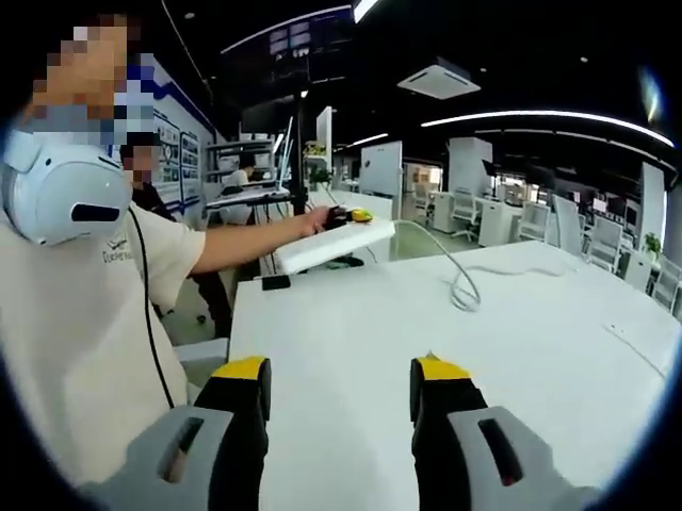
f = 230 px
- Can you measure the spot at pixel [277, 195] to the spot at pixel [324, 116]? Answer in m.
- about 3.113 m
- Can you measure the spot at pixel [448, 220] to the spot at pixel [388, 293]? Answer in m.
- about 3.985 m
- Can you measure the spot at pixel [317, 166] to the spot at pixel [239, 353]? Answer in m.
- about 3.264 m
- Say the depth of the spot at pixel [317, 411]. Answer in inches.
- about 6.2 in
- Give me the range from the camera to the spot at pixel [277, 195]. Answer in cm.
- about 66.4 cm
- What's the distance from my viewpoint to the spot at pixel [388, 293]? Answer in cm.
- about 36.1 cm
